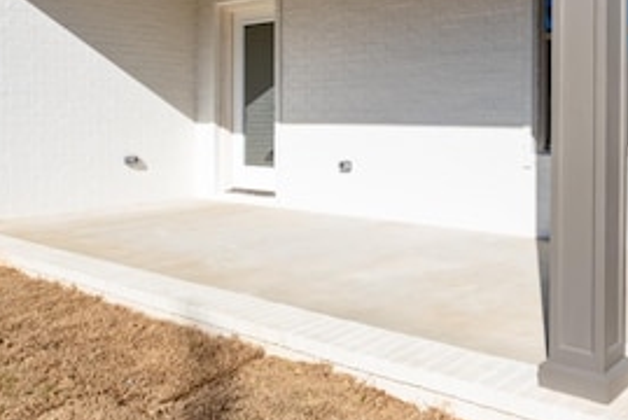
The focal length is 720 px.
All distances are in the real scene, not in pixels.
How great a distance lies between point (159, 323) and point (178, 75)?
4611 millimetres

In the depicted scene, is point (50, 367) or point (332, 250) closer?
point (50, 367)

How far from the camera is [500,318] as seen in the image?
3458 mm

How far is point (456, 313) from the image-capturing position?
3573 millimetres

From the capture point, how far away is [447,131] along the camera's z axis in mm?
5976

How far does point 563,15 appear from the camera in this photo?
2347 millimetres

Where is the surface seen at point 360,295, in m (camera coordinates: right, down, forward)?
(0.27, 0.46, 4.01)

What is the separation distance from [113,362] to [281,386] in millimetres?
880

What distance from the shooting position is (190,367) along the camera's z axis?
3.40m

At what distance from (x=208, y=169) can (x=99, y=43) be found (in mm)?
1738

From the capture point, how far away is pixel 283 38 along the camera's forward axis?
23.6 ft

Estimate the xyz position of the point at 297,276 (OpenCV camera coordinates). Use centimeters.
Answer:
(-8, 39, 450)

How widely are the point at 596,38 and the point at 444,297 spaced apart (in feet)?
6.36

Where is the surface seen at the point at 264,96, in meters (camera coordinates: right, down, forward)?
(-0.50, -1.23, 7.88)

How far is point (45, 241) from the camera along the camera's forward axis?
19.4ft

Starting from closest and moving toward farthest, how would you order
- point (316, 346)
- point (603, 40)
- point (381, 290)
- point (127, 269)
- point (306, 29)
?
point (603, 40), point (316, 346), point (381, 290), point (127, 269), point (306, 29)

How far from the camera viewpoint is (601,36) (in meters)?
2.27

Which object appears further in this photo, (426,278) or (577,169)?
(426,278)

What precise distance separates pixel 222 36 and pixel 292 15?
126cm

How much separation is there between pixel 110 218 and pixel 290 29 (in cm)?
243

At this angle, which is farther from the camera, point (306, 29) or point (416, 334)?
point (306, 29)

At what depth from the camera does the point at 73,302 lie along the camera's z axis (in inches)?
179

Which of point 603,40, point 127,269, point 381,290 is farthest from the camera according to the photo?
point 127,269
